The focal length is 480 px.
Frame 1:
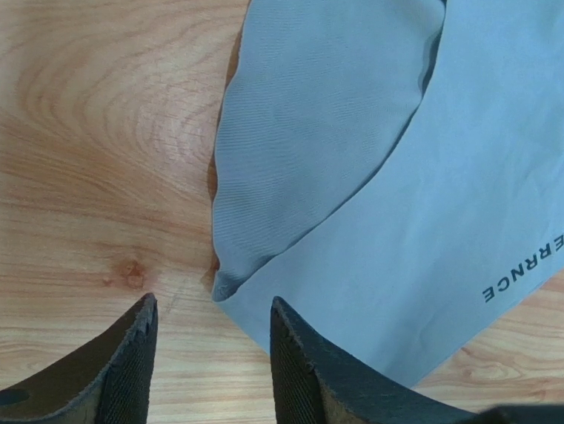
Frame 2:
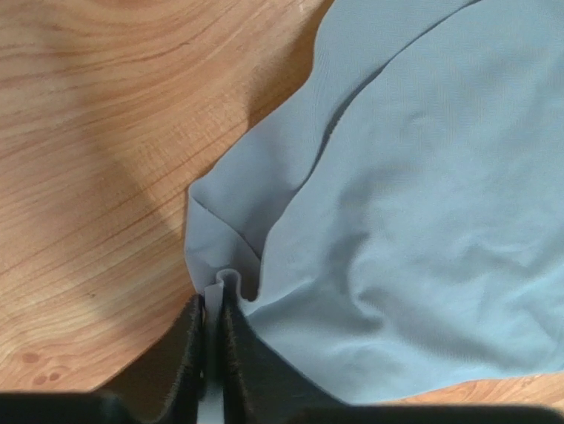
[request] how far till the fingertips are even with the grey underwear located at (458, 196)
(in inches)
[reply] That'd be 1.0 inches.
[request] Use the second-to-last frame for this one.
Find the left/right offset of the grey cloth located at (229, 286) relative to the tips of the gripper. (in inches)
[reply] 0.2 inches right, more or less.
